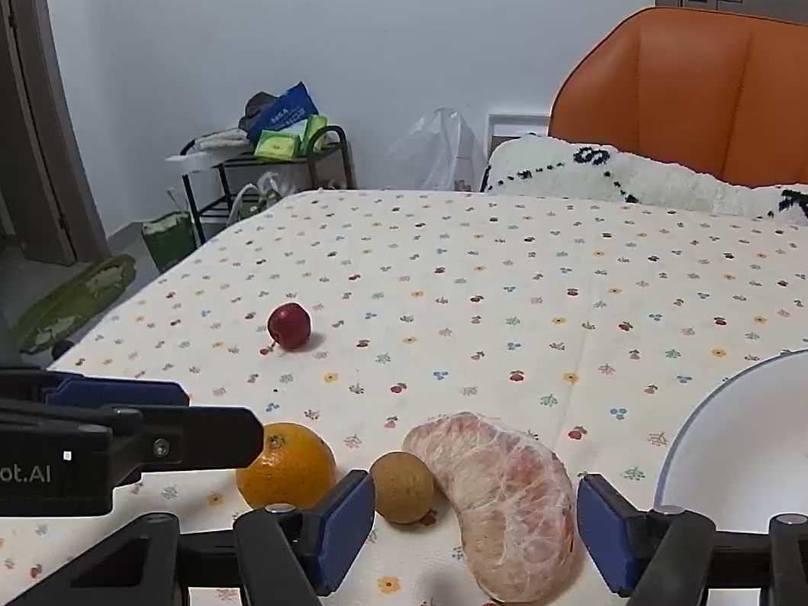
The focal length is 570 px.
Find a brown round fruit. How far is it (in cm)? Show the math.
Position in the image: (400, 478)
Endpoints: (397, 451), (409, 523)
Size in the image = √((409 - 397)² + (523 - 451)²) = 73 px
Real size ≈ 2.7 cm
Distance from the camera = focal length · real size / size in the image = 570 · 2.7 / 73 = 21.1 cm
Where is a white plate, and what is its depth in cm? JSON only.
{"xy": [773, 440], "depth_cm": 19.5}
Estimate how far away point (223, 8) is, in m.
1.658
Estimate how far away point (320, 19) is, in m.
1.605
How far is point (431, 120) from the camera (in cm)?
147.9
